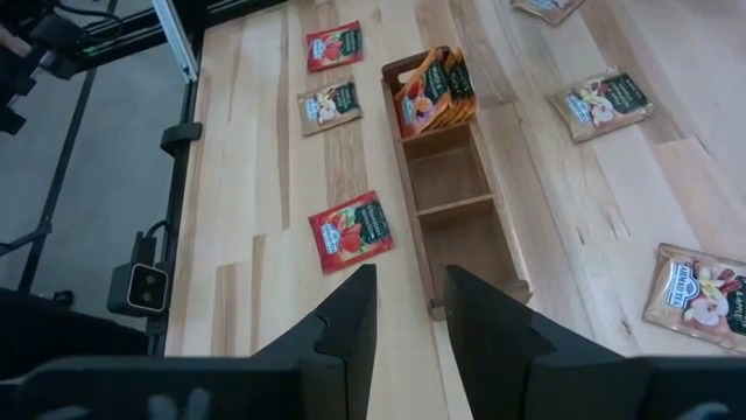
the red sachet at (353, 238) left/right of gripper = left
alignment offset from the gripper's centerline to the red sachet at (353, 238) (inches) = left: 1; down: 4
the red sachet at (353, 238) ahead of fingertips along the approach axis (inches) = 10
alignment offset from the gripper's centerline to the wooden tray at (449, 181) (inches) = right: 2; down: 2
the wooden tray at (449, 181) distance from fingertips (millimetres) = 274
